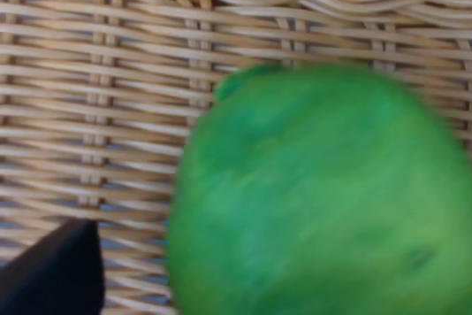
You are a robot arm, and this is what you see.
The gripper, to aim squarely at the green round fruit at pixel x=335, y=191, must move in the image up.
